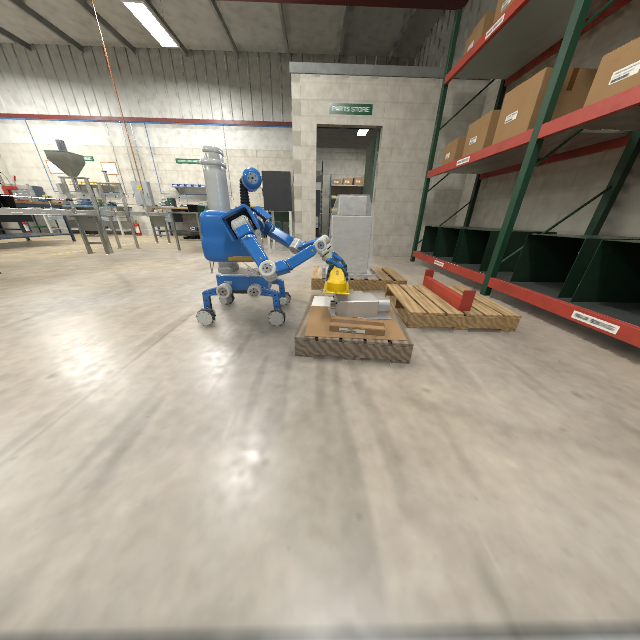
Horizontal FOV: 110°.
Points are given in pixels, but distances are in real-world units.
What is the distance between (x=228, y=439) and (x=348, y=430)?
42.2cm

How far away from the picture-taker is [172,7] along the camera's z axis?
490.3 cm

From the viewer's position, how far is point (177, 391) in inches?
38.66

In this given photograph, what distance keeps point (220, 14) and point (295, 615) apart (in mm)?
8930

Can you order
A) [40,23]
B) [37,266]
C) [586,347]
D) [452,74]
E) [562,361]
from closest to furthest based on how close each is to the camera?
[562,361]
[586,347]
[452,74]
[37,266]
[40,23]

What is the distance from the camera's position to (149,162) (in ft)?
23.59

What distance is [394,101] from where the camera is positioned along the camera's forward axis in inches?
141.69

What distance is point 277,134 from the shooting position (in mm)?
6940

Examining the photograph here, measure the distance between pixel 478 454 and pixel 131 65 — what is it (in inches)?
431.78

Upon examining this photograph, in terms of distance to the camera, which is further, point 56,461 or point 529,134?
point 529,134

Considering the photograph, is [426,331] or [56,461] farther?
[426,331]

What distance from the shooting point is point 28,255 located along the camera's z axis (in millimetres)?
3920

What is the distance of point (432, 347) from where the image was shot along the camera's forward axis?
4.467 feet

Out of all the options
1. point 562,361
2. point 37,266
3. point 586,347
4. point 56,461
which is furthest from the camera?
point 37,266

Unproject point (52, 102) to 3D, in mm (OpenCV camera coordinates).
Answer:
(-7795, -6338, 6556)

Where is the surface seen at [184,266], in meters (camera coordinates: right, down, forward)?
(-2.013, -0.795, 3.341)

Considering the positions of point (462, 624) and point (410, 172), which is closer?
point (462, 624)

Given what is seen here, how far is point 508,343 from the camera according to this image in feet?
4.67

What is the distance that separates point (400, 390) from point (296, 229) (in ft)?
13.21

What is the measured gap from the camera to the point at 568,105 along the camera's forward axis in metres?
1.93

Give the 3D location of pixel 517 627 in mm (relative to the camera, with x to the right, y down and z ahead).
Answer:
(376, 586, 429)

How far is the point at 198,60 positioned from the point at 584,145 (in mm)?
9057

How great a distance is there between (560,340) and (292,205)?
444.7 centimetres
